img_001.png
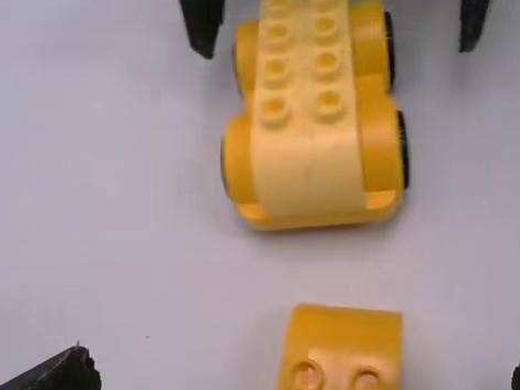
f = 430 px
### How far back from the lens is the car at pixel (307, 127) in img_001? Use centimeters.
12.5 cm

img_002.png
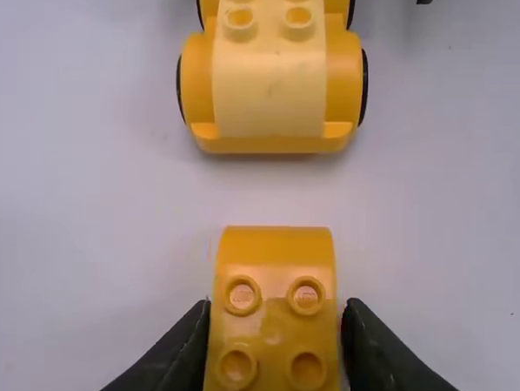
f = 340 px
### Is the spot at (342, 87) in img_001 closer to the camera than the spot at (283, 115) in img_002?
No

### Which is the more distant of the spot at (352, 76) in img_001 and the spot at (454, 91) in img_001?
The spot at (454, 91) in img_001

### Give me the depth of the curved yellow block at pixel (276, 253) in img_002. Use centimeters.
8.7 cm

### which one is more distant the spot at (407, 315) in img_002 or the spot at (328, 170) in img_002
The spot at (328, 170) in img_002

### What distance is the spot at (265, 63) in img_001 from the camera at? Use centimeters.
14.0 cm

